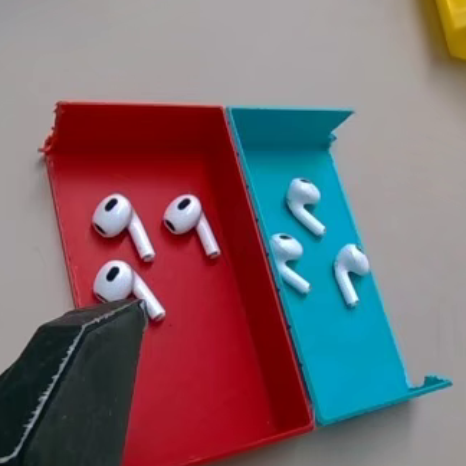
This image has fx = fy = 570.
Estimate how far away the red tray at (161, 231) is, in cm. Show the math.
Real size ~ 14.8 cm
Opposite edges: (130, 106), (218, 456)
Size in the image = sqrt((218 - 130)**2 + (456 - 106)**2) = 361 px
Depth = focal length * real size / size in the image = 570 * 14.8 / 361 = 23.4 cm
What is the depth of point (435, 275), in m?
0.309
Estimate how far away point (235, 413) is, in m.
0.236
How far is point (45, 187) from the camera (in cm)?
24.2
